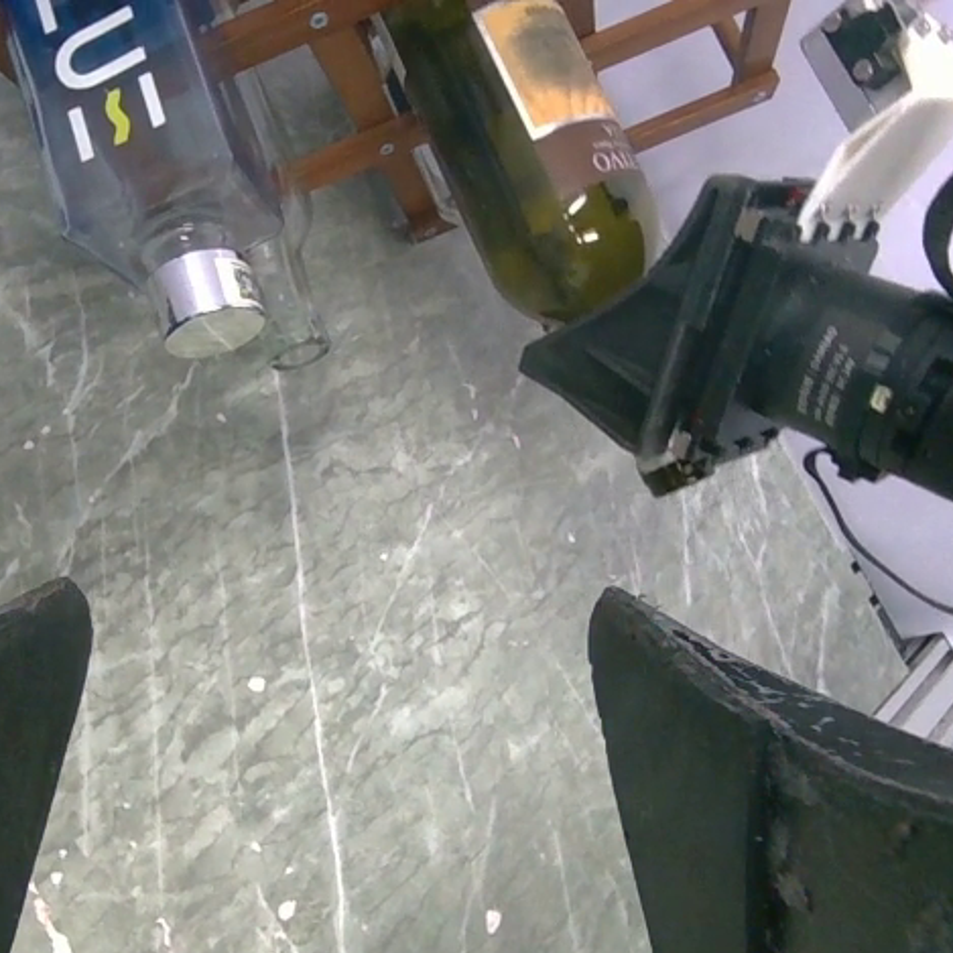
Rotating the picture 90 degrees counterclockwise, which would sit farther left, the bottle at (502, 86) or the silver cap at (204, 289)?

the bottle

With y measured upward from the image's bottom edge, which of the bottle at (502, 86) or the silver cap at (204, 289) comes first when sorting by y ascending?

the silver cap

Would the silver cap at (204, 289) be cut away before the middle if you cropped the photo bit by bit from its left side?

yes

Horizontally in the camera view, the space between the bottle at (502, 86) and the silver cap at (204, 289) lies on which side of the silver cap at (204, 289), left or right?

right

